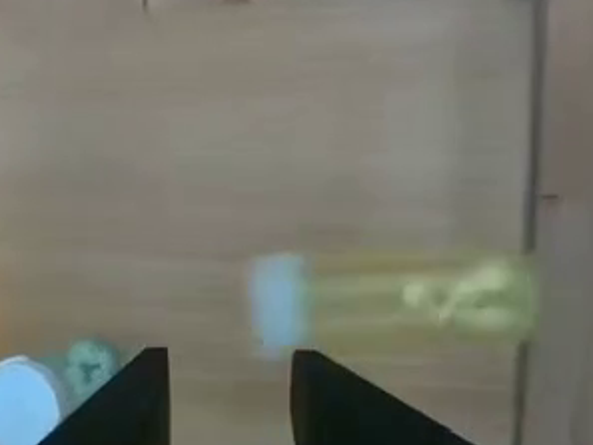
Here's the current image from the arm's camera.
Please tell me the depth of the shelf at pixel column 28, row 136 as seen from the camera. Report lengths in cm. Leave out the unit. 23.0
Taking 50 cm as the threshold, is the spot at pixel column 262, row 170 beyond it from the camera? No
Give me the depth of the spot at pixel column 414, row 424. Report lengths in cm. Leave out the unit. 7.9
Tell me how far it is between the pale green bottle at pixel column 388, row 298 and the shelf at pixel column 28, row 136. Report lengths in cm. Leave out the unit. 14.2
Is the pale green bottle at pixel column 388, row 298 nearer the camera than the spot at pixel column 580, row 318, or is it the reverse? pale green bottle at pixel column 388, row 298
